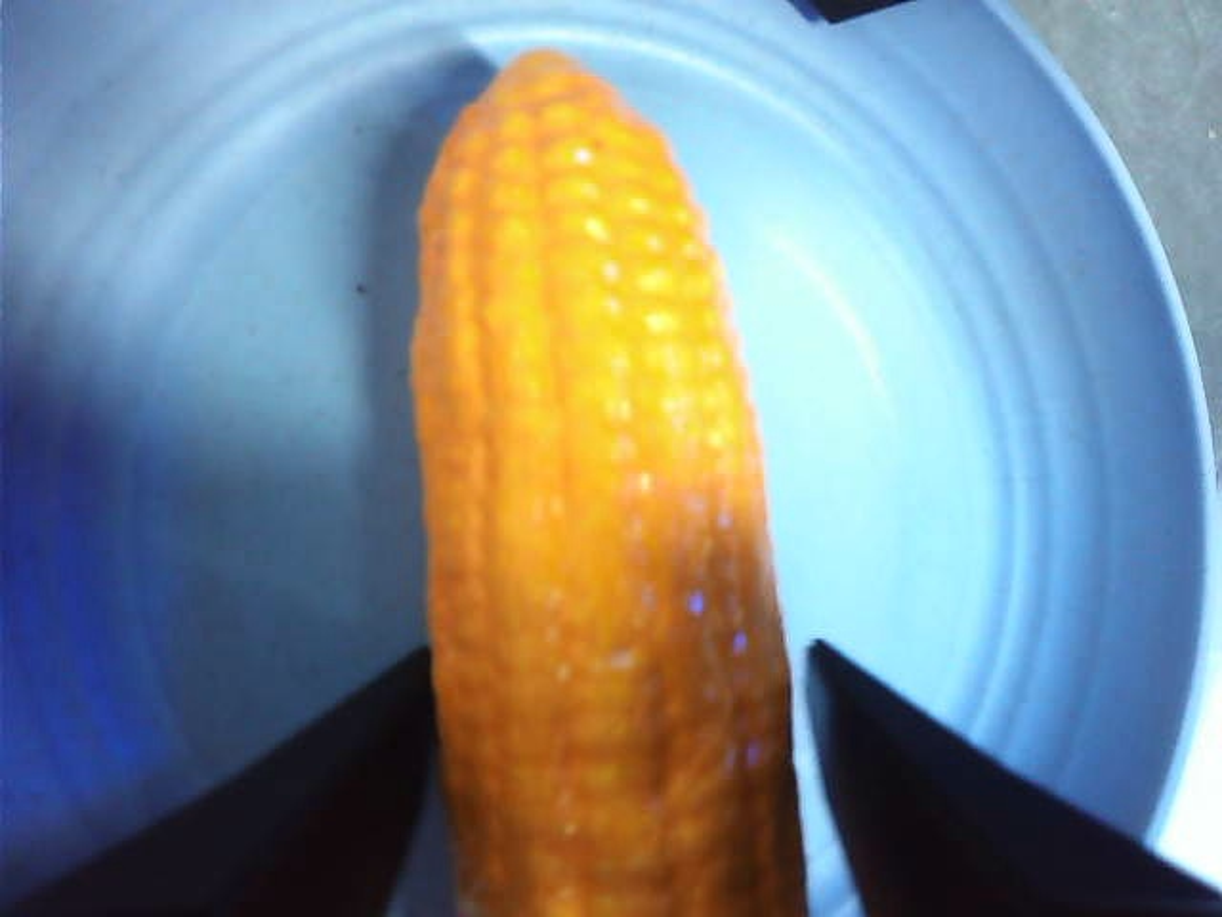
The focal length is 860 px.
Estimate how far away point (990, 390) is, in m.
0.189
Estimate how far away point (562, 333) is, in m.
0.108
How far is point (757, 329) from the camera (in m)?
0.173
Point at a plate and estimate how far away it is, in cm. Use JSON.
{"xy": [961, 319], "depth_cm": 18.7}
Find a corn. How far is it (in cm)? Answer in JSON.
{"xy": [613, 673], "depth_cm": 10.3}
